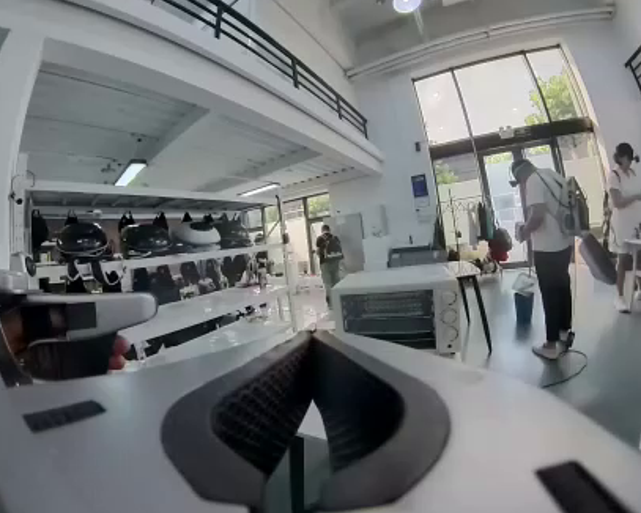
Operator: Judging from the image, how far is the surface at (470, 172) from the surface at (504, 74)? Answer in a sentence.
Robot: The distance from the surface at (470, 172) to the surface at (504, 74) is 2.21 m.
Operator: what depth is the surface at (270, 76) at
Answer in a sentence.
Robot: Looking through the camera, the surface at (270, 76) is about 1.87 m away.
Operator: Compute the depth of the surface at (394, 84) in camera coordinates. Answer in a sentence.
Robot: Looking through the camera, the surface at (394, 84) is about 4.26 m away.
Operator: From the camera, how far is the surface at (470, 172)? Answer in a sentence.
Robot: The distance from the camera to the surface at (470, 172) is 3.99 m.
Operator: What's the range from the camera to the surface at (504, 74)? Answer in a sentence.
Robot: The surface at (504, 74) is at a depth of 3.17 m.
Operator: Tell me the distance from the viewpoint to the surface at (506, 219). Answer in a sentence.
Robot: The surface at (506, 219) sits 3.79 m from the camera.
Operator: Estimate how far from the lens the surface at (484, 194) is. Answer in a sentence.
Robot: The distance from the camera to the surface at (484, 194) is 3.89 m.
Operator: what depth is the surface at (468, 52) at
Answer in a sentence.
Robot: In camera coordinates, the surface at (468, 52) has a depth of 3.29 m.
